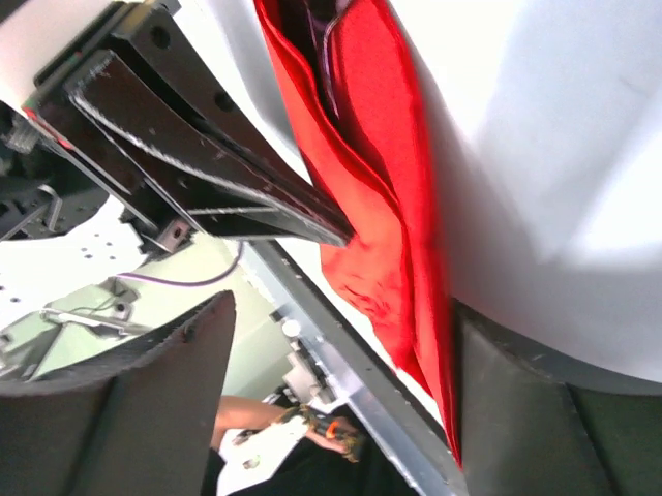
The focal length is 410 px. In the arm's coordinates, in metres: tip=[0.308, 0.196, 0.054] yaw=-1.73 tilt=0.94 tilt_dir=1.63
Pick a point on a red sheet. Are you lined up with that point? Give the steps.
Red sheet: pixel (377, 186)
Where the gripper would land if it went straight down: (395, 252)
Offset right in the image ≈ -0.014 m
Offset up in the image ≈ 0.025 m
Image right, in the arm's axes = (cos(yaw), sin(yaw)) = (cos(-1.73), sin(-1.73)) = (-0.159, -0.987)
Image up, in the arm's axes = (-sin(yaw), cos(yaw)) = (0.987, -0.159)
Move = offset right × image right + offset up × image up = -0.014 × (-0.159, -0.987) + 0.025 × (0.987, -0.159) = (0.027, 0.010) m
New position = tip + move = (0.308, 0.196) + (0.027, 0.010) = (0.335, 0.206) m
Length of the move = √(0.027² + 0.010²) = 0.029 m
Lined up (within 0.02 m)? 0.029 ≥ 0.02, so no
